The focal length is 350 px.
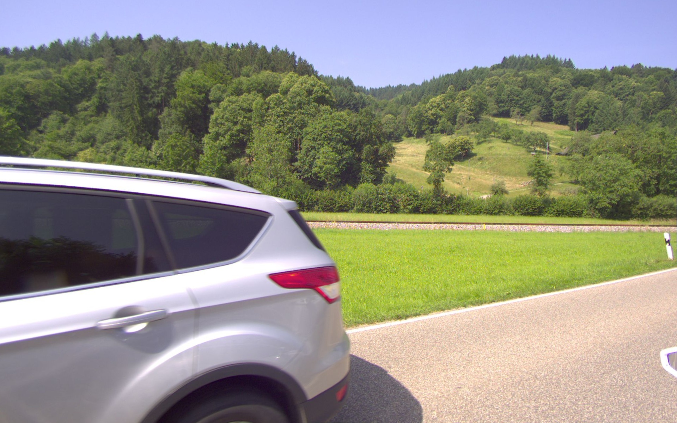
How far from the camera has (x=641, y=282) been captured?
8.23 meters

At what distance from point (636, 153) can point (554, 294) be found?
90.9 m

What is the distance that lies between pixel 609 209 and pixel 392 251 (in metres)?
82.3

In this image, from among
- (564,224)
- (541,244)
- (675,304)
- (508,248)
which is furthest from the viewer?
(564,224)

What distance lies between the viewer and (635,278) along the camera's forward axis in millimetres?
8643

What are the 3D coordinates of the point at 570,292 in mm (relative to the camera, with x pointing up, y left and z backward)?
(-1541, -4724, -7152)

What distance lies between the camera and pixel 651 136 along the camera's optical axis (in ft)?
226

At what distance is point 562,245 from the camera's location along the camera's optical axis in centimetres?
1964

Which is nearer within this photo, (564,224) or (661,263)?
(661,263)

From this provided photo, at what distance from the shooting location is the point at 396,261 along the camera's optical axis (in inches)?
85.3

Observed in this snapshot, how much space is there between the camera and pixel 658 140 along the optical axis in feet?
239

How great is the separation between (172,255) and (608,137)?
3524 inches

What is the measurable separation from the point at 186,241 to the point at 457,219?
4457 cm

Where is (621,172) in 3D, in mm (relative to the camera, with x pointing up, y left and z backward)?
(7285, -51067, -63345)

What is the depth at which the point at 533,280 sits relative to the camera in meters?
8.56

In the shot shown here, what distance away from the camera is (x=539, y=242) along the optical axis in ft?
67.8

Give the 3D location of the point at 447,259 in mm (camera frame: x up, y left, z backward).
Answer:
(-1796, -4343, -14153)

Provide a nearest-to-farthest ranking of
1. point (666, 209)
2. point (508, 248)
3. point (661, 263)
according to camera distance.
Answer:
point (661, 263), point (508, 248), point (666, 209)

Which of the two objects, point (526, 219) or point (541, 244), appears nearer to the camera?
point (541, 244)

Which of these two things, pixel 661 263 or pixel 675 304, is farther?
pixel 661 263

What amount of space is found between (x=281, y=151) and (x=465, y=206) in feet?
126

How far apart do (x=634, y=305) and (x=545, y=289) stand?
58.9 inches

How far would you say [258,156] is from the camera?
2603 inches
